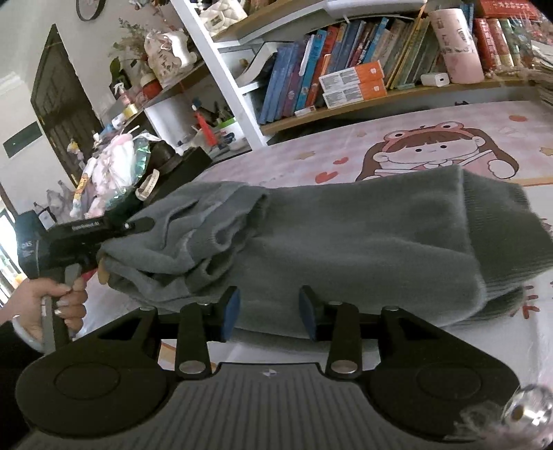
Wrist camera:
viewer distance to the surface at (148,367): 53mm
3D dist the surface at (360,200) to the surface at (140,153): 641mm
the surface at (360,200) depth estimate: 196mm
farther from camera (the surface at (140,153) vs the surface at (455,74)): the surface at (140,153)
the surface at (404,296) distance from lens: 119mm
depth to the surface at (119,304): 307mm
